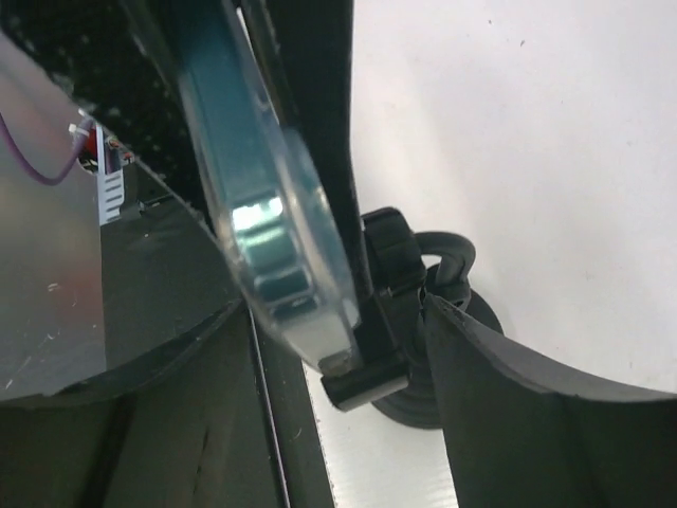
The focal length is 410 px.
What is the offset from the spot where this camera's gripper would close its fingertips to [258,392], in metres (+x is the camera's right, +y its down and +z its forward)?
(-0.061, 0.084, 0.167)

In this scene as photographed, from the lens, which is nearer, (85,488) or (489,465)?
(85,488)

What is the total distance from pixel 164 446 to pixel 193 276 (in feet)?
0.971

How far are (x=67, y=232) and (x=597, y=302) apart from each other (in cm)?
46.9

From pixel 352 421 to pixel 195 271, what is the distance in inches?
7.21

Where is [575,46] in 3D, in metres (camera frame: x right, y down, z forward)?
(0.215, -0.194, 0.371)

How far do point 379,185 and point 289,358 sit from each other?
16.3 centimetres

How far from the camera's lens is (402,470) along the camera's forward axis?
28.3 cm

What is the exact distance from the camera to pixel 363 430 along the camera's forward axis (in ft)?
0.973

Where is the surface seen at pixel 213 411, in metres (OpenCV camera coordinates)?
(-0.033, 0.039, 0.107)

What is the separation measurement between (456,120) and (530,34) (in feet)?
0.380

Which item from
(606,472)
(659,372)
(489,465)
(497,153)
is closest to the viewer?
(606,472)

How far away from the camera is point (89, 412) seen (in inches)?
2.26

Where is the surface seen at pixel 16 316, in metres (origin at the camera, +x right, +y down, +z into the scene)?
(-0.301, 0.053, 0.380)

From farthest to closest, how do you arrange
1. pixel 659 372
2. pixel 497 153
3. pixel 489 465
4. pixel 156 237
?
pixel 156 237 → pixel 497 153 → pixel 659 372 → pixel 489 465

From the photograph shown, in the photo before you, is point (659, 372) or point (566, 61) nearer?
point (659, 372)

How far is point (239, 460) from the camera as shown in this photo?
0.301m

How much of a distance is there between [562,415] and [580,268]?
29.2cm

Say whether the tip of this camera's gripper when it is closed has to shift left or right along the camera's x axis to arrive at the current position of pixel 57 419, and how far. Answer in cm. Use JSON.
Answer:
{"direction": "left", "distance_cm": 3.3}

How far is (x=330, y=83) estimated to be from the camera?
0.067m

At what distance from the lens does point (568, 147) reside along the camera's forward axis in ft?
1.115

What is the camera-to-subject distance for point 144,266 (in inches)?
14.55

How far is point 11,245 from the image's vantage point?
409 mm

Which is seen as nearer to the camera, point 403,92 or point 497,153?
point 497,153

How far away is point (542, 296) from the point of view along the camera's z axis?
304 millimetres

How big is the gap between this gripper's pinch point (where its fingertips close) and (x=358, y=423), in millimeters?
181

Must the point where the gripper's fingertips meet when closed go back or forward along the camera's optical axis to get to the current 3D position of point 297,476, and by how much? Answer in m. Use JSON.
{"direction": "forward", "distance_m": 0.145}
